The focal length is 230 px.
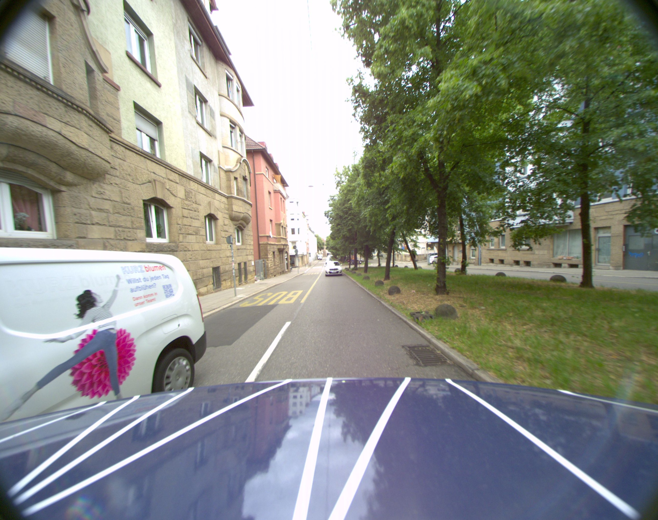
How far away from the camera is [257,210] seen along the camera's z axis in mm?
24374

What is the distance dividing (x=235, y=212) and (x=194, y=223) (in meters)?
4.35

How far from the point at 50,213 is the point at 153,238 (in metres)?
3.39

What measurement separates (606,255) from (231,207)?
25300 millimetres

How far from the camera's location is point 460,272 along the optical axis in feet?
47.4

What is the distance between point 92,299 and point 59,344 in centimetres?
42

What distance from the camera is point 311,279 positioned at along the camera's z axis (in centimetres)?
2279

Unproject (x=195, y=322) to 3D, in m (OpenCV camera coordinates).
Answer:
(-1.84, 0.82, 3.16)

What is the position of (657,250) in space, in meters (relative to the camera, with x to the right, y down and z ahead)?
(18.58, -0.68, 13.12)

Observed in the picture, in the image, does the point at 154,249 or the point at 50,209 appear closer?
the point at 50,209

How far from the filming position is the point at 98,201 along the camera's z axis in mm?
6543

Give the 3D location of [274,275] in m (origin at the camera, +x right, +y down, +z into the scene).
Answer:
(-6.43, 1.52, 26.38)

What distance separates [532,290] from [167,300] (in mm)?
10169

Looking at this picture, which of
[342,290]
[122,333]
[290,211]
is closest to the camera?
[122,333]

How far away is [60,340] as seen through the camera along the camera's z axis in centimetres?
165

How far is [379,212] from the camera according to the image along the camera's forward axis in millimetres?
14006

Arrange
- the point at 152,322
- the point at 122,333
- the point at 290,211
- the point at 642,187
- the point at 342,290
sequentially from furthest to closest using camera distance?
the point at 290,211 → the point at 342,290 → the point at 642,187 → the point at 152,322 → the point at 122,333

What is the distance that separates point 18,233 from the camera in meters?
5.27

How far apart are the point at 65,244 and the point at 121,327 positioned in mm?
5932

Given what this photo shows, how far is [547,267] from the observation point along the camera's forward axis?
64.1 feet

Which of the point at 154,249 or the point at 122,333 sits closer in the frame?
the point at 122,333

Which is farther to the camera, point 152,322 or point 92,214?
point 92,214

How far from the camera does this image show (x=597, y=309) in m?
4.92
